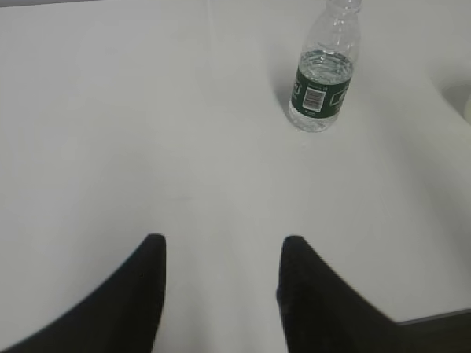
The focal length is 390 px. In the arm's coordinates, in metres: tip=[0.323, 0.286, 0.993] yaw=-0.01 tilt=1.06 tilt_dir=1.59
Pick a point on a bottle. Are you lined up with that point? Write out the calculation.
Bottle: pixel (330, 52)
Spot straight below the gripper: below the picture
Error right in the picture ≈ 0.097 m
Error up in the picture ≈ 0.265 m
Picture right, in the arm's axes = (cos(yaw), sin(yaw)) = (cos(-0.01), sin(-0.01)) = (1.000, -0.010)
Picture up, in the arm's axes = (-sin(yaw), cos(yaw)) = (0.010, 1.000)
Move = error right × picture right + error up × picture up = 0.097 × (1.000, -0.010) + 0.265 × (0.010, 1.000) = (0.100, 0.264) m
Goal = tip + move = (0.323, 0.286) + (0.100, 0.264) = (0.423, 0.550) m
Length of the move = √(0.100² + 0.264²) = 0.282 m
Lined up (within 0.02 m)? 0.282 ≥ 0.02, so no
